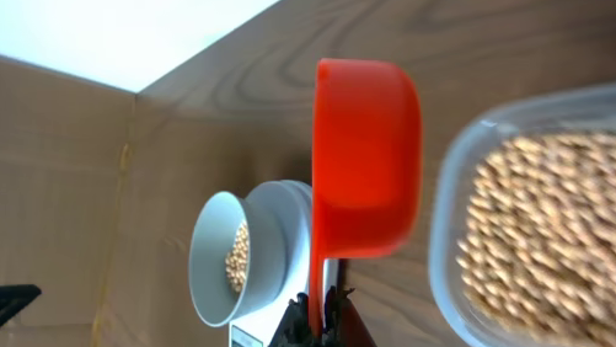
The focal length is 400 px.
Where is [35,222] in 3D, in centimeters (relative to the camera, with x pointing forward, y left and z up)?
(91.8, 63.5, -11.4)

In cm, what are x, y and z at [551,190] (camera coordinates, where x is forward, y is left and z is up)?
(17.9, -11.0, -0.8)

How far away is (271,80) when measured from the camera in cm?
50.5

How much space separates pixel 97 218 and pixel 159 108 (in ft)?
1.162

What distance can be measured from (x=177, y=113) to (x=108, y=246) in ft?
1.543

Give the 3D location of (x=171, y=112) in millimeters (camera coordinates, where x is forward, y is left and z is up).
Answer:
(796, 270, 120)

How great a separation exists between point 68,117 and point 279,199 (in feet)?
2.696

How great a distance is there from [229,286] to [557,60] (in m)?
0.334

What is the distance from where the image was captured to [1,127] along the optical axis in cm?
88.2

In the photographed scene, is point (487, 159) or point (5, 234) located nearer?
point (487, 159)

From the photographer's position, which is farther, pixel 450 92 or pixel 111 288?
pixel 111 288

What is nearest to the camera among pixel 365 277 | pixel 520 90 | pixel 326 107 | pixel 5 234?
pixel 326 107

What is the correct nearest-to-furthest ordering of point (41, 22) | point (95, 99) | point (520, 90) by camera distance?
point (520, 90)
point (41, 22)
point (95, 99)

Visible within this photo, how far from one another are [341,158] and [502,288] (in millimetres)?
128

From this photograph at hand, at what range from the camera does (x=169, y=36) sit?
2.222 feet

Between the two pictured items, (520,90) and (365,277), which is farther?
(365,277)

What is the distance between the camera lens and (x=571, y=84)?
0.230 metres

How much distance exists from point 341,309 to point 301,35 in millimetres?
427

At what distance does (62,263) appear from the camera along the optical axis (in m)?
0.953

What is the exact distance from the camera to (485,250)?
0.623 feet

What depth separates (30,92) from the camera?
0.916 metres

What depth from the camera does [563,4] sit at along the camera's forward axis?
242 millimetres

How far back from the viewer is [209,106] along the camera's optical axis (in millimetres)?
647
